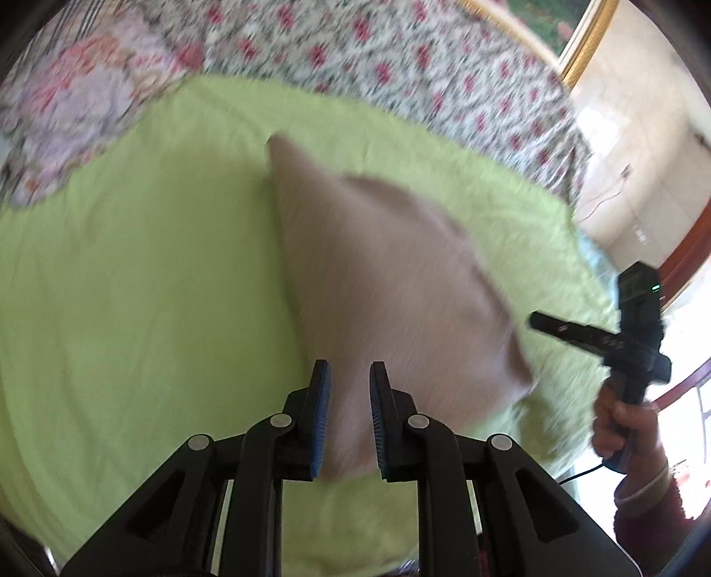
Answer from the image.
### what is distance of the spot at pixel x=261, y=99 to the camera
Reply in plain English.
The camera depth at the spot at pixel x=261, y=99 is 0.393m.

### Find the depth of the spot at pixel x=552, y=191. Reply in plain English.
The camera sees the spot at pixel x=552, y=191 at a depth of 0.786m.

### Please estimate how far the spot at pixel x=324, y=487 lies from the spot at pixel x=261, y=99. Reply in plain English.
The vector from the spot at pixel x=324, y=487 to the spot at pixel x=261, y=99 has a length of 0.575m.

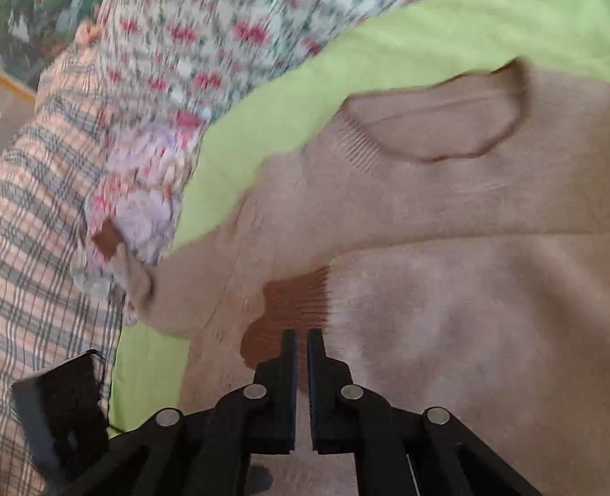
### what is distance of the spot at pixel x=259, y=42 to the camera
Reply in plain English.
The camera depth at the spot at pixel x=259, y=42 is 0.301m.

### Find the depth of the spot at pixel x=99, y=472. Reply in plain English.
The camera sees the spot at pixel x=99, y=472 at a depth of 0.038m.

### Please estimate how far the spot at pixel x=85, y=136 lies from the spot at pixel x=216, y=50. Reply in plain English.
The vector from the spot at pixel x=85, y=136 to the spot at pixel x=216, y=50 has a length of 0.379m.

